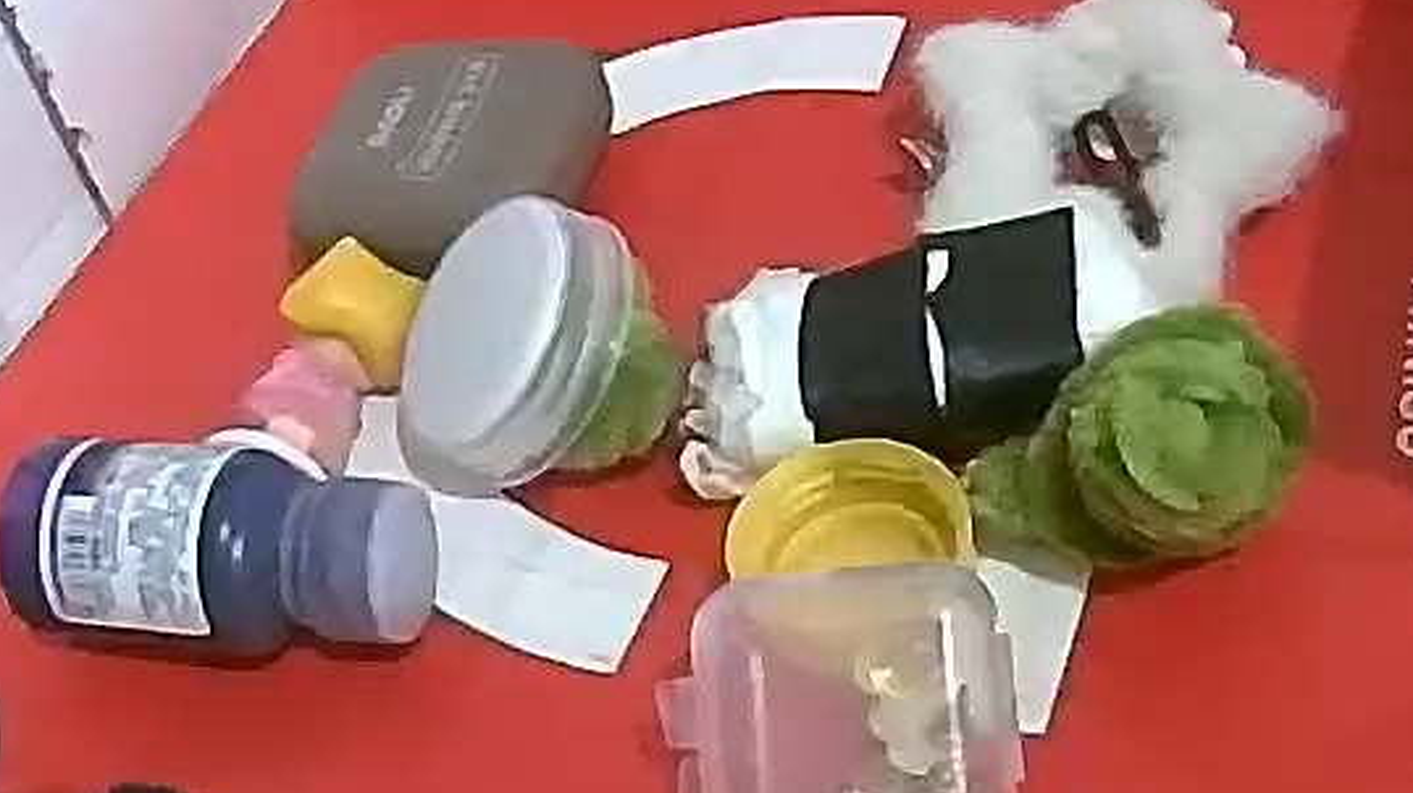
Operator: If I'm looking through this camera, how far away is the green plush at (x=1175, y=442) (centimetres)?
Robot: 17.6 cm
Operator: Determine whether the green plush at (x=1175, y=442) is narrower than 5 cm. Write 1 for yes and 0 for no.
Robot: 1
